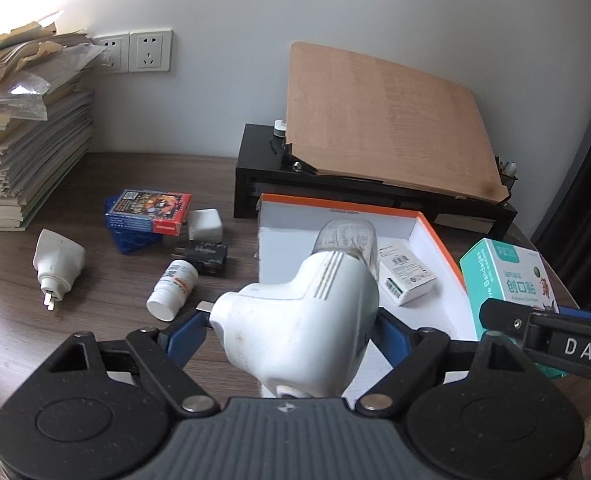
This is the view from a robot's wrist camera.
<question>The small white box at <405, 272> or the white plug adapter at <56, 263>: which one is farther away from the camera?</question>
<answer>The small white box</answer>
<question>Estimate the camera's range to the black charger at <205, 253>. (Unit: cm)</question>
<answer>Around 31.2 cm</answer>
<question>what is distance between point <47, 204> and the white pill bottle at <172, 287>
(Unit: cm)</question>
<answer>Around 31.4 cm</answer>
